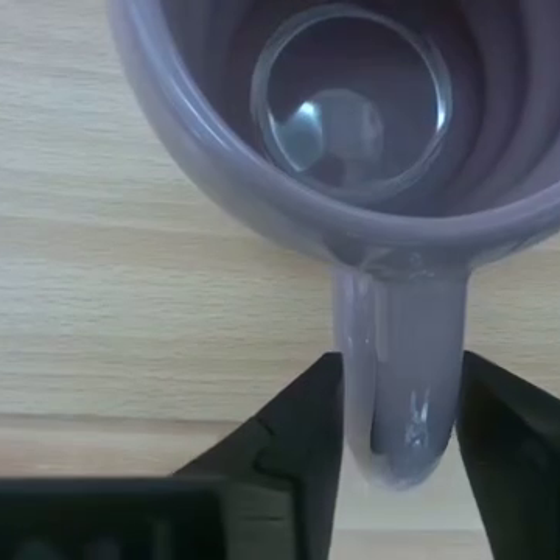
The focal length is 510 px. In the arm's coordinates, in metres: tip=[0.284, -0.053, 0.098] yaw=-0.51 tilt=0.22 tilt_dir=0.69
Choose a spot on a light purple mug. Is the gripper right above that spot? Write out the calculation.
Light purple mug: pixel (406, 133)
Spot straight below the gripper: (397, 368)
Error right in the image ≈ 0.015 m
Error up in the image ≈ 0.060 m
Image right, in the arm's axes = (cos(yaw), sin(yaw)) = (cos(-0.51), sin(-0.51)) = (0.873, -0.488)
Image up, in the arm's axes = (-sin(yaw), cos(yaw)) = (0.488, 0.873)
Move = error right × image right + error up × image up = 0.015 × (0.873, -0.488) + 0.060 × (0.488, 0.873) = (0.042, 0.045) m
New position = tip + move = (0.284, -0.053) + (0.042, 0.045) = (0.326, -0.008) m
Distance to move = √(0.042² + 0.045²) = 0.062 m
Lined up (within 0.02 m)? 0.062 ≥ 0.02, so no
